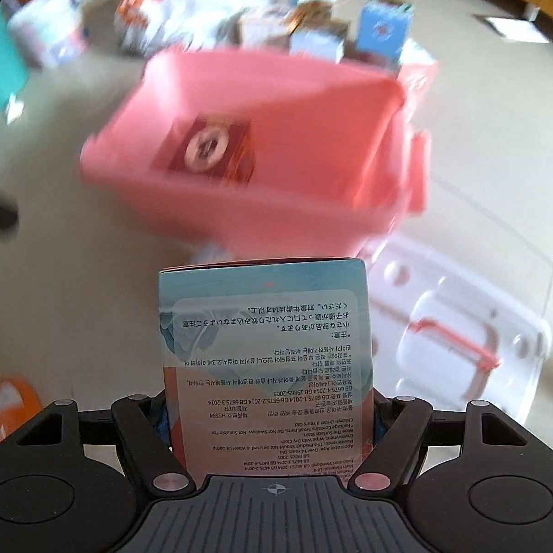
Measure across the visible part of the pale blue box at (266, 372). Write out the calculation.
True span: about 6.3 cm
Opposite edges: (164, 378), (372, 366)
Span in the image = sqrt((372 - 164)^2 + (378 - 366)^2) = 208 px
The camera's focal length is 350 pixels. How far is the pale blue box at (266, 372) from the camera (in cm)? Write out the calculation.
Depth = focal length * true span / span in the image = 350 * 6.3 / 208 = 10.6 cm
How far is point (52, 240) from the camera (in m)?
0.40
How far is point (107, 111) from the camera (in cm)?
47.9
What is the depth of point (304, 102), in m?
0.32
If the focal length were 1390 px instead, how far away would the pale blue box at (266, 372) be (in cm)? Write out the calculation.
Depth = focal length * true span / span in the image = 1390 * 6.3 / 208 = 42.1 cm
